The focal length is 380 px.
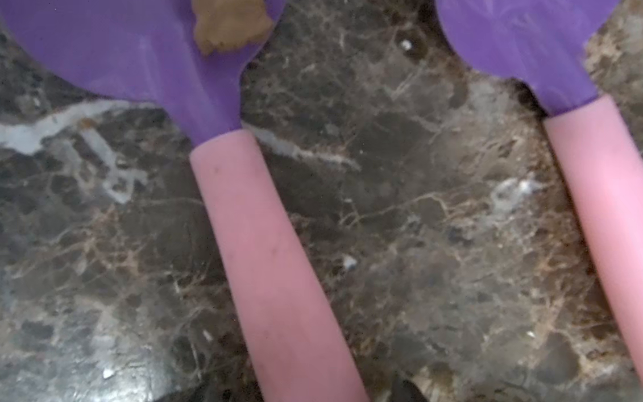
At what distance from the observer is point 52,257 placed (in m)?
0.098

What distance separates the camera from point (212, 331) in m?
0.109

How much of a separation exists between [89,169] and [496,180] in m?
0.118

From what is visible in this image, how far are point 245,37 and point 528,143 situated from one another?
0.092m

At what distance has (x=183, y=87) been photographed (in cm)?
9.3

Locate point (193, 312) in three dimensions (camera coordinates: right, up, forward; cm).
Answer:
(-3.6, -2.9, 10.7)

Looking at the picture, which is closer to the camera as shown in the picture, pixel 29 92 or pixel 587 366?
pixel 29 92

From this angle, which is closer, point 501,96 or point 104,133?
point 104,133

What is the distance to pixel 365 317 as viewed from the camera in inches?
4.65

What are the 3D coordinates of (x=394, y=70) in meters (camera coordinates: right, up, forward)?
(0.021, 0.036, 0.112)

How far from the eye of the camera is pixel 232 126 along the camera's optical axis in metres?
0.096

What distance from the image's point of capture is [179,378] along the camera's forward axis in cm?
10.8

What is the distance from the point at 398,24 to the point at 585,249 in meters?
0.092

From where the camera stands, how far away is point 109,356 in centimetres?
10.4

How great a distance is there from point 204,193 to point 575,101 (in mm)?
105

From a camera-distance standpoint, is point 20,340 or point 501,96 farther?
point 501,96

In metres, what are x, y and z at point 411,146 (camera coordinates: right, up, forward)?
(0.027, 0.016, 0.116)

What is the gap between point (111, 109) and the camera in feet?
0.318

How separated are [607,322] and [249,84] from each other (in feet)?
0.453

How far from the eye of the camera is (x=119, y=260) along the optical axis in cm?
10.1

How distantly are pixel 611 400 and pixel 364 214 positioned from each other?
10.8 cm
